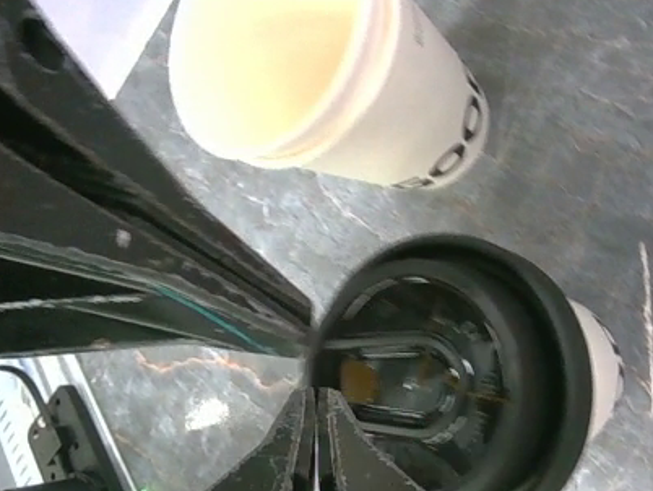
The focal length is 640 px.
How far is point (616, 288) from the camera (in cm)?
26.1
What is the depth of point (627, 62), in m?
0.262
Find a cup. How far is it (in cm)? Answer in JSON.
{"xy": [307, 62], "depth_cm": 26.4}
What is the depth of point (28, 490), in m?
0.414
